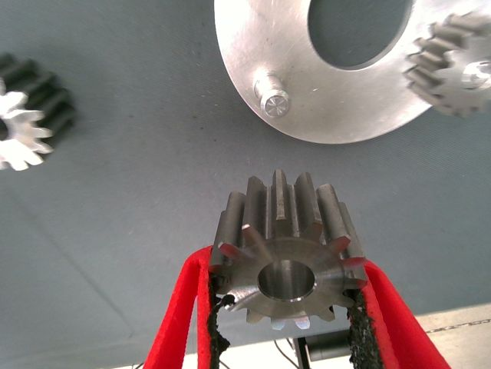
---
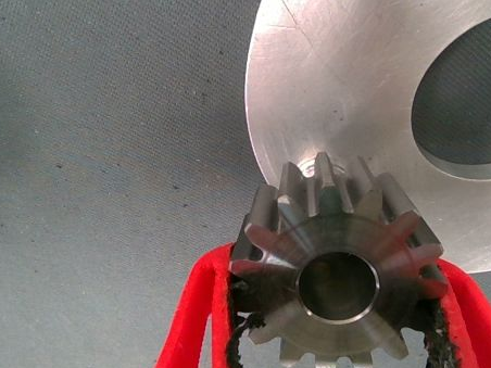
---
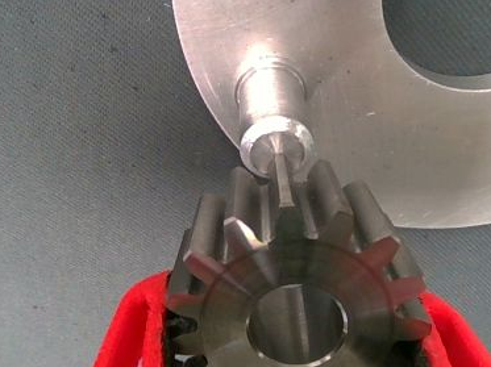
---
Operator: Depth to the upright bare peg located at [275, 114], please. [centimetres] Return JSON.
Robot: {"result_cm": 10}
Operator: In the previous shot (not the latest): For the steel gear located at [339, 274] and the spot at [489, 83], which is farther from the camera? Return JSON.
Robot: {"result": "spot at [489, 83]"}
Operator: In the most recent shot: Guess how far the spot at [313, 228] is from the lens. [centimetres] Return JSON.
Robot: {"result_cm": 7}
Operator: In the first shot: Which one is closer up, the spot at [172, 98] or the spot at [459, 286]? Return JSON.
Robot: {"result": "spot at [172, 98]"}
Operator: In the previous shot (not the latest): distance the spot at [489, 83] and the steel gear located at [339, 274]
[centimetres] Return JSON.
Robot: {"result_cm": 7}
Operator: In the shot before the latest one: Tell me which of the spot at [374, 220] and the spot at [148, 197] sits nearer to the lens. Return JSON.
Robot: {"result": "spot at [374, 220]"}
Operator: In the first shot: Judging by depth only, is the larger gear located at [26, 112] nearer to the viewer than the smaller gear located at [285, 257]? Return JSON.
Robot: {"result": false}
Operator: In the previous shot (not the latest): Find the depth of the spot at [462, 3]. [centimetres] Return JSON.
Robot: {"result_cm": 9}
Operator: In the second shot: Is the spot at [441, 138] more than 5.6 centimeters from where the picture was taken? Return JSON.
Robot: {"result": true}
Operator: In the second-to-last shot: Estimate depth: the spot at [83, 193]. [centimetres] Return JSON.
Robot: {"result_cm": 14}
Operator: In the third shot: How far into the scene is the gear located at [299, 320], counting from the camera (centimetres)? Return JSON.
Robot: {"result_cm": 8}
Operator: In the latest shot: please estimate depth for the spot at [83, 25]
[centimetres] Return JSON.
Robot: {"result_cm": 12}
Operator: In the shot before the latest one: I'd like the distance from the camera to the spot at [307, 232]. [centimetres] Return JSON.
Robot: {"result_cm": 8}
